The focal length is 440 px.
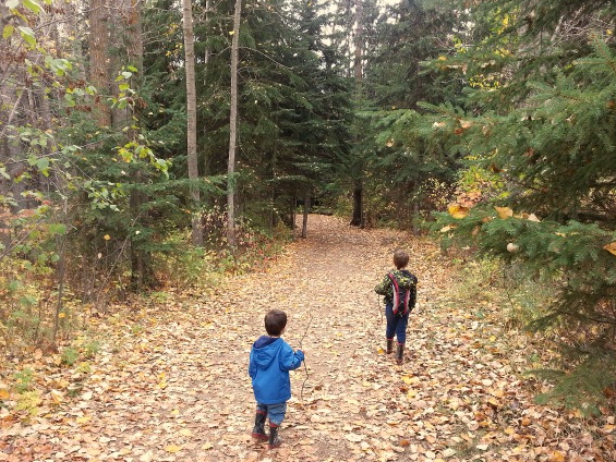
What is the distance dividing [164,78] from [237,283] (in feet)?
28.9

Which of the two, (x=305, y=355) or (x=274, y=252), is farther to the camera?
(x=274, y=252)

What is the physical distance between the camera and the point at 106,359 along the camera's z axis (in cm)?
696

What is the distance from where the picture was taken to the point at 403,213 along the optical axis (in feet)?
74.5

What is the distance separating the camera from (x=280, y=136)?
19.2 metres

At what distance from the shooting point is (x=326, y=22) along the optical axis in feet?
65.5

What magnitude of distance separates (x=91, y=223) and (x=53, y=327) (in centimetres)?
278

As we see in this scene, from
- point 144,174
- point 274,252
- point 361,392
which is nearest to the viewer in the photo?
point 361,392

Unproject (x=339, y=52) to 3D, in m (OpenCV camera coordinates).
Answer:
(1.47, -8.30, 20.39)

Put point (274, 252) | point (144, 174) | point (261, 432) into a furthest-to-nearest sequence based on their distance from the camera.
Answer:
1. point (274, 252)
2. point (144, 174)
3. point (261, 432)

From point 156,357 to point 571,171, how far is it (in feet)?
21.7

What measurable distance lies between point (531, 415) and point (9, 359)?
7.04 metres

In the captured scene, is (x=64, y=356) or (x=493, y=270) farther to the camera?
(x=493, y=270)

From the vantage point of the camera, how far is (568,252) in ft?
8.31

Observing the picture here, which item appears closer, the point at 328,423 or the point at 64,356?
the point at 328,423

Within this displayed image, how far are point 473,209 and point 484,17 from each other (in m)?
3.15

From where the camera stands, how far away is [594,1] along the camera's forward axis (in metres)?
4.29

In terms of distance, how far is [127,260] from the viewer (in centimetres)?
1007

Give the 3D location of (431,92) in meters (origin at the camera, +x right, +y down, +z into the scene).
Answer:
(5.15, -5.80, 18.27)

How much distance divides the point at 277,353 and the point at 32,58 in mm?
6822

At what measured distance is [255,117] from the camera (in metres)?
17.2

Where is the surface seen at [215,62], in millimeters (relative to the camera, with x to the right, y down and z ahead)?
(-3447, -6266, 16303)

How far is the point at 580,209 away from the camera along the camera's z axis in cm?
375
